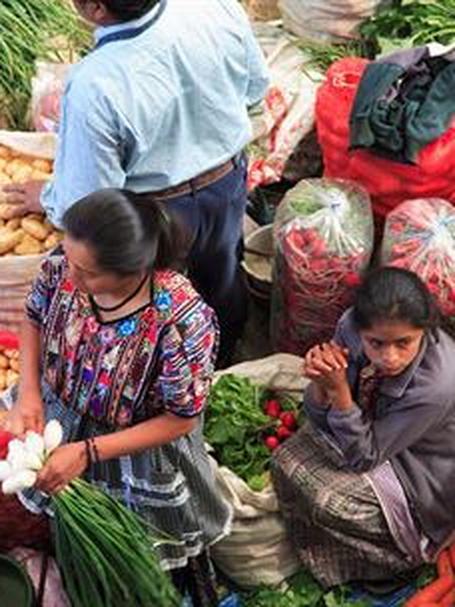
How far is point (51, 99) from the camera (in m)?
4.141
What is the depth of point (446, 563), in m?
3.570
